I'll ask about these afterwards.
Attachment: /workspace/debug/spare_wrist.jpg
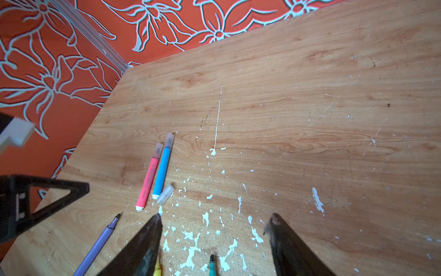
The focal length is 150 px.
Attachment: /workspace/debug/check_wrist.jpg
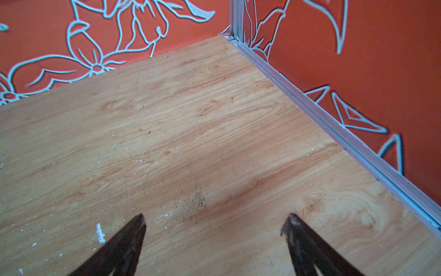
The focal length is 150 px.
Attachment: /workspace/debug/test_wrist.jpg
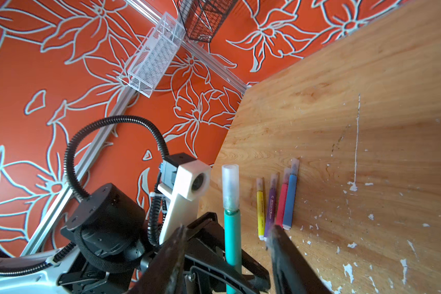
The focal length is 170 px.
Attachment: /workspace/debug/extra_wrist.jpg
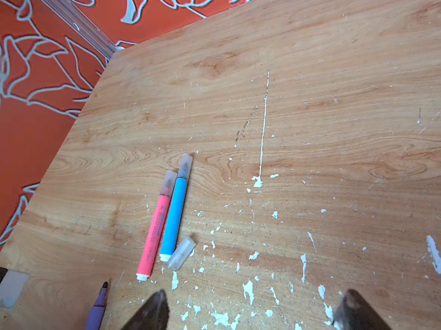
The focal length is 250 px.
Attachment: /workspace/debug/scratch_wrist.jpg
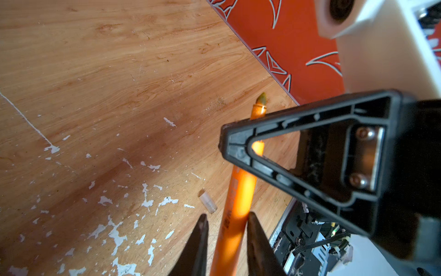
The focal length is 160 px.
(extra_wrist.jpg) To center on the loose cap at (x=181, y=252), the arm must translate left.
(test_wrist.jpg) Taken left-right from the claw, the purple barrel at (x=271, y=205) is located 0.10 meters right.
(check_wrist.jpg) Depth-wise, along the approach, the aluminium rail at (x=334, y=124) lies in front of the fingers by 0.24 meters.
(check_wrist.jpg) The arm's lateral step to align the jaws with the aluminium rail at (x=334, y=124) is 0.26 meters right.
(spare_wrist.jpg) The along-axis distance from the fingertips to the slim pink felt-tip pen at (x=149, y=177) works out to 0.19 meters.
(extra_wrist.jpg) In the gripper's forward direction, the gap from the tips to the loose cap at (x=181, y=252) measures 0.15 meters.
